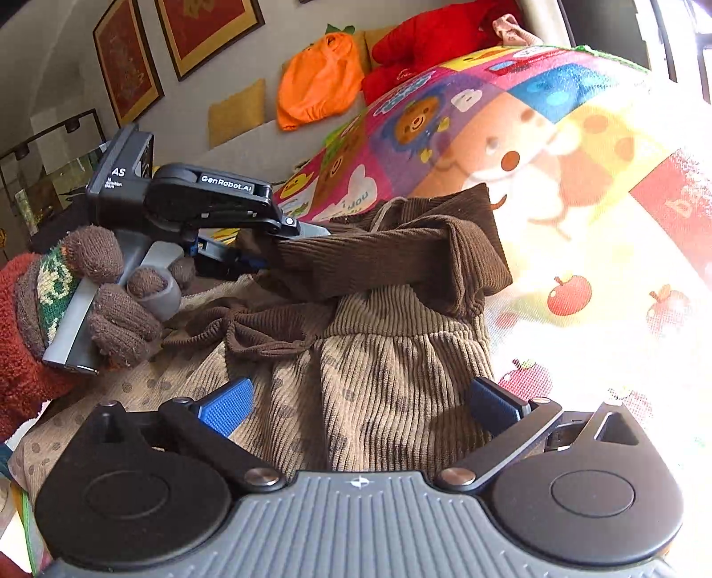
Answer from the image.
Along the camera's viewing axis, the lighter dotted skirt located at 378,378 is 166 mm out.
Straight-line distance, the orange cushion located at 321,84 to the sleeve located at 378,258: 1109 mm.
The straight-line distance between the surface at 474,406 and the yellow cushion located at 235,111 is 1665 mm.
The orange cushion located at 321,84 is at a depth of 1001 mm.
In this image, the depth of the red plush located at 436,31 is roughly 650 mm.
The depth at the surface at 474,406 is 118 mm.
The straight-line distance between the red plush located at 436,31 and the surface at 346,99 is 407 mm.
